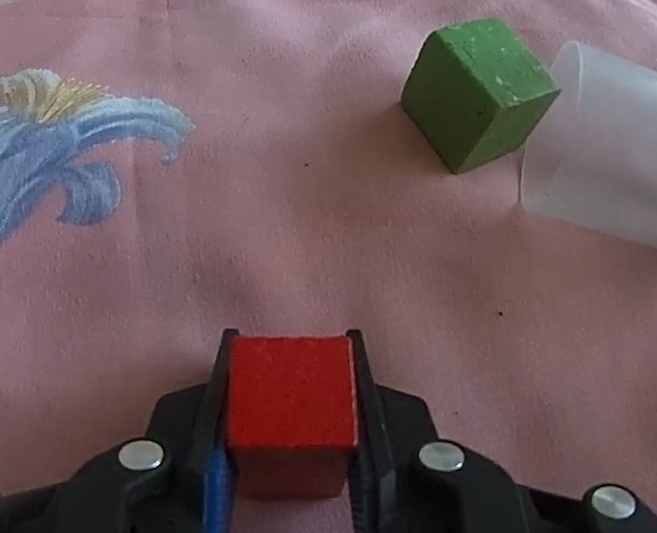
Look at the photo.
- more remote of point (173, 404) and the green block near (475, 106): The green block near (475, 106).
- less depth (the red block near (291, 406) vs point (347, 148)): The red block near (291, 406).
- point (323, 43) range from camera: 171 mm.
- distance from camera to point (317, 76): 165 mm.
- nearest to cam (point (359, 158)|point (307, 331)): Point (307, 331).
- lens-to-point (477, 234) distance: 147 mm.
- true distance the green block near (475, 106) to the red block near (291, 406): 92 mm.
